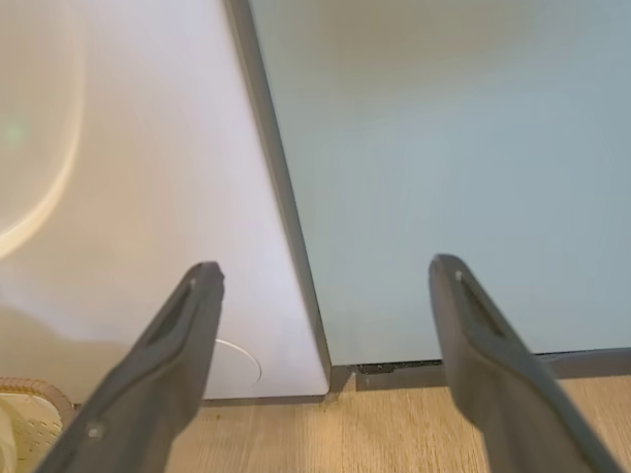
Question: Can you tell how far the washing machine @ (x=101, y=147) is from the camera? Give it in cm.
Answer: roughly 29.6 cm

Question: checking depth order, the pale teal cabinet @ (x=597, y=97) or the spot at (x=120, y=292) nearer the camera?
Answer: the pale teal cabinet @ (x=597, y=97)

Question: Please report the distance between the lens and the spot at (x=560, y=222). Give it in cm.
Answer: roughly 32.4 cm

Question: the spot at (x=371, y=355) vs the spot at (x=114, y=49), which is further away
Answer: the spot at (x=371, y=355)

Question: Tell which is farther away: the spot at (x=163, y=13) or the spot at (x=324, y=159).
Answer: the spot at (x=324, y=159)

